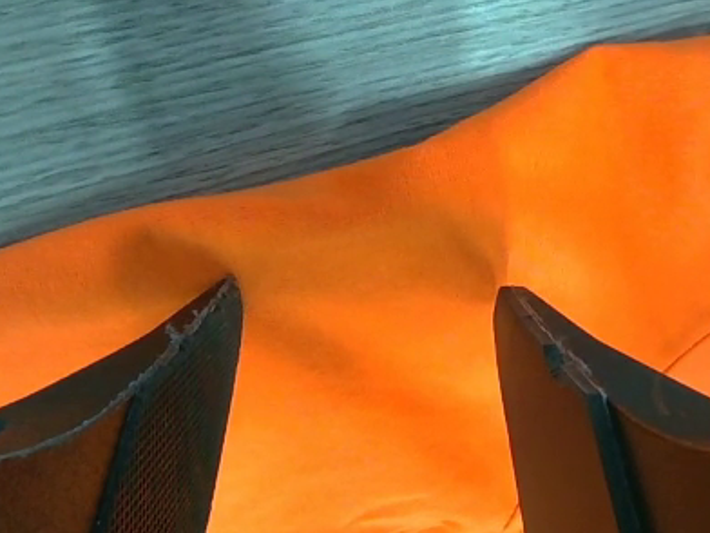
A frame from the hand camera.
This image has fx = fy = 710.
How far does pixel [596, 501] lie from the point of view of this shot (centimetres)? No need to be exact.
8 cm
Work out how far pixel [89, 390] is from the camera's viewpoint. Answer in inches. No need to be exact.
4 in
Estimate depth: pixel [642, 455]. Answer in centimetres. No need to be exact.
7 cm
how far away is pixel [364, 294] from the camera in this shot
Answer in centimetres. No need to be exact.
16 cm
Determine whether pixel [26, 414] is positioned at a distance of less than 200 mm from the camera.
Yes
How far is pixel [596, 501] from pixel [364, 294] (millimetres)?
79 mm
